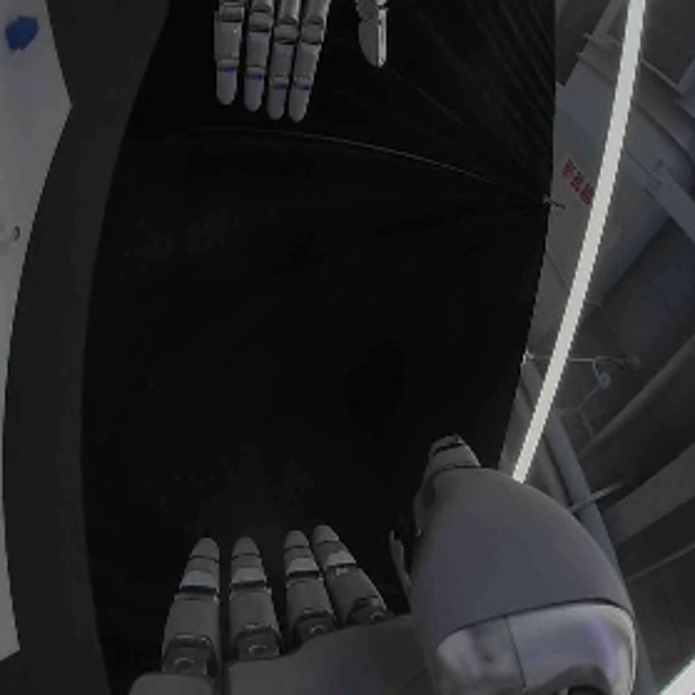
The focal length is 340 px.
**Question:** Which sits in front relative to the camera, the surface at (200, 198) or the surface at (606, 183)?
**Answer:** surface at (200, 198)

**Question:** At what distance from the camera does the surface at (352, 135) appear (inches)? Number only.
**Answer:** 27.0

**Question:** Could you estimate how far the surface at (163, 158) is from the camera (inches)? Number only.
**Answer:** 22.9

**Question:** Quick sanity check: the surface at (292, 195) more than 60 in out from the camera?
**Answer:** no

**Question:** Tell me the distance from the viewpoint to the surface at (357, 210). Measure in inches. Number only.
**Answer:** 28.9

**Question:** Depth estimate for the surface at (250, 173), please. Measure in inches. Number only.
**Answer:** 25.5

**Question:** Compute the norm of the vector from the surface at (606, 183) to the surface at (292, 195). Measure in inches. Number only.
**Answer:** 51.0

